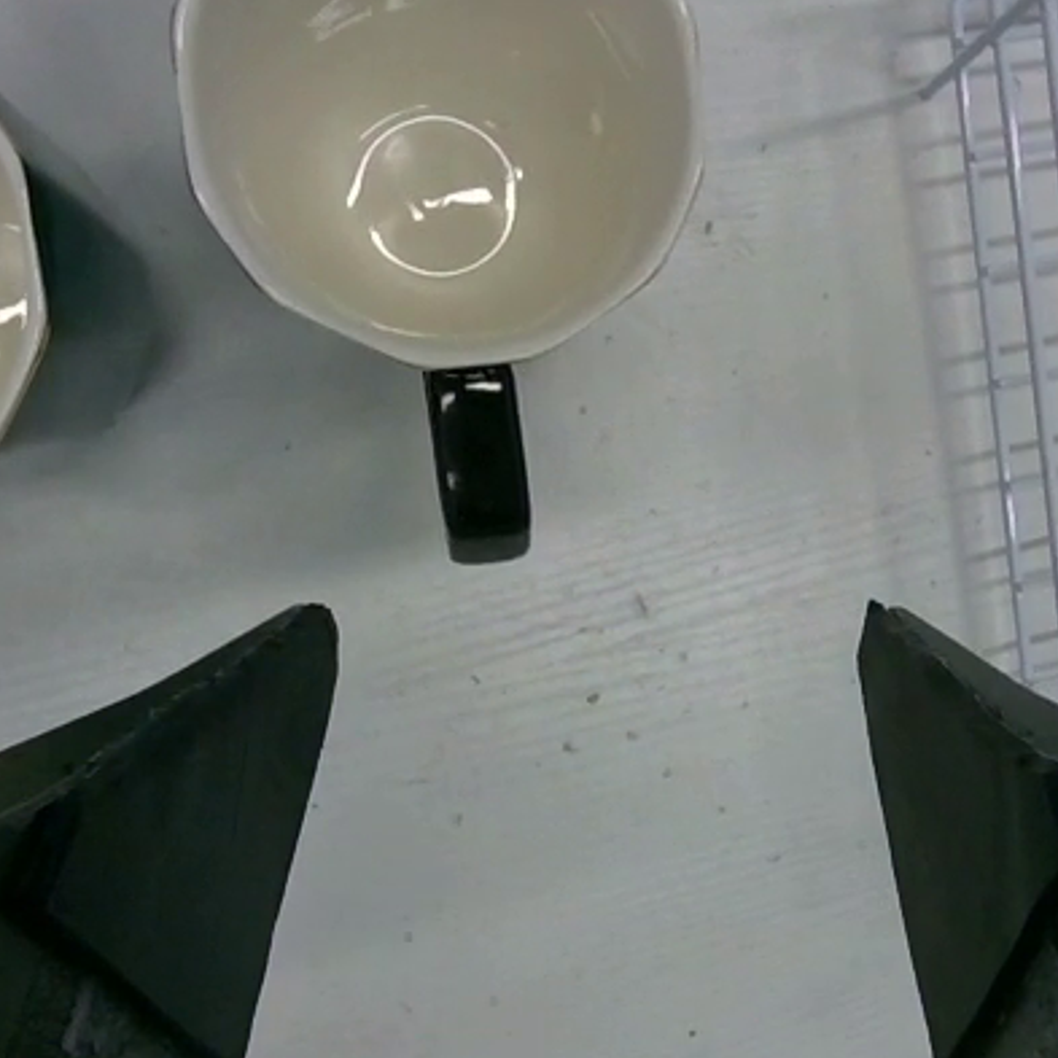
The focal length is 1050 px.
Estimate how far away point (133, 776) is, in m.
0.096
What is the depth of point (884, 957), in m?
0.327
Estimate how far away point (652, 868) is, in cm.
30.8
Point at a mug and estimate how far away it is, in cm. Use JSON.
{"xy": [488, 138], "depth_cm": 27.1}
